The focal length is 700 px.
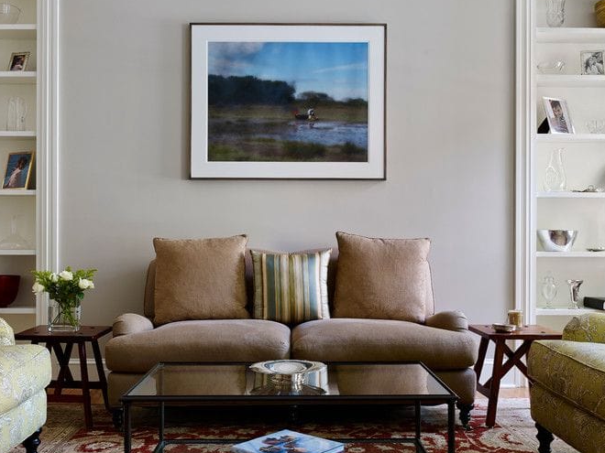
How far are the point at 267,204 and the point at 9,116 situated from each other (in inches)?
69.4

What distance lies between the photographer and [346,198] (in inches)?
174

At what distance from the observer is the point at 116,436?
3.30m

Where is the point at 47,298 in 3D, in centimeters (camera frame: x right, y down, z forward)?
(-161, 46, 439)

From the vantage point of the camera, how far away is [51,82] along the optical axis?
4.33m

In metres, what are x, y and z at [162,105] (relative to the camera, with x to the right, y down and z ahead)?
(-0.88, -0.76, 4.39)

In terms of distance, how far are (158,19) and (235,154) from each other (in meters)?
0.98

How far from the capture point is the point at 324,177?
14.5ft

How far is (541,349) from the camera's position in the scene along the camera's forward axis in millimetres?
3001

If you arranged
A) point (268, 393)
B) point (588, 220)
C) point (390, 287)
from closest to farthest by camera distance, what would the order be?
point (268, 393), point (390, 287), point (588, 220)

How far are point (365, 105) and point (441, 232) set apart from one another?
3.08 feet

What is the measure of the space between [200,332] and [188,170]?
51.5 inches

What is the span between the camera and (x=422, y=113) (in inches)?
175

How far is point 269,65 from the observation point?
14.4ft

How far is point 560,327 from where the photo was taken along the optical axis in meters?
4.70

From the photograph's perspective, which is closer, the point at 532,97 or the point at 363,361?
the point at 363,361

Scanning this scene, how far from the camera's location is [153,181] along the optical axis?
440cm

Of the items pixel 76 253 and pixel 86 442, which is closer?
pixel 86 442

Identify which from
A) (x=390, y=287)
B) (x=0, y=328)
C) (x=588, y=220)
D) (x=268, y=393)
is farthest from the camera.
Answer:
(x=588, y=220)

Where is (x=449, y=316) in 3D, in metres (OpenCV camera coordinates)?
(0.77, 0.47, 3.68)

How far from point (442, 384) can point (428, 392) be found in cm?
9

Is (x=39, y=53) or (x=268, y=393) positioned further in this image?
(x=39, y=53)

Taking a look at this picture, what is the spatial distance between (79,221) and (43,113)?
707 mm
